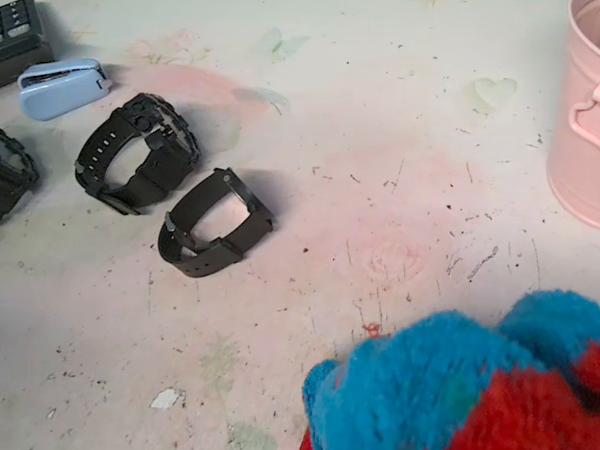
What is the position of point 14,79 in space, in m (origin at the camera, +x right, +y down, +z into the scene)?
(-0.235, -0.119, 0.520)

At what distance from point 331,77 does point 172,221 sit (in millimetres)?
172

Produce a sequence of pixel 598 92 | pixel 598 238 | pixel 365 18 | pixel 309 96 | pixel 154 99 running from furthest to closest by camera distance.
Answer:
pixel 365 18 > pixel 309 96 > pixel 154 99 > pixel 598 238 > pixel 598 92

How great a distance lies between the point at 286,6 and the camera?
1.660 ft

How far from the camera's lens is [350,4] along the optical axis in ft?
1.600

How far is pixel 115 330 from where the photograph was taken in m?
0.348

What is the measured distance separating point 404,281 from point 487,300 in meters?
0.051

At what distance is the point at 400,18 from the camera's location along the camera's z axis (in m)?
0.459

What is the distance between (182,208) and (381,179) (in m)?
0.130

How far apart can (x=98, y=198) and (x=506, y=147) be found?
0.276 meters

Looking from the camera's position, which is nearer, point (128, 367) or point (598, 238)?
point (598, 238)

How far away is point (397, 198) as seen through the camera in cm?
34.7

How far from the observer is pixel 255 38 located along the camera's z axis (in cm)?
48.7

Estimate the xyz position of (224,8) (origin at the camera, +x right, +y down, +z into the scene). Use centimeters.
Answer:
(-6.7, -19.5, 52.5)

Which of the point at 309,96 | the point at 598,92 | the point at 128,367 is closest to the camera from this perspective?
the point at 598,92

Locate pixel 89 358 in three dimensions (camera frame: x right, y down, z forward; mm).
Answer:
(-114, 70, 342)

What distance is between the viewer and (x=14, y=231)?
41.8cm

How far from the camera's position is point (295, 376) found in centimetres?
29.8

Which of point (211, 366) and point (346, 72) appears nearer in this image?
point (211, 366)

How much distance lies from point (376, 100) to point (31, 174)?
0.826ft

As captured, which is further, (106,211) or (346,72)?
(346,72)

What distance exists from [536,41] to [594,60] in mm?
199

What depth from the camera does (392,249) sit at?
0.326 m
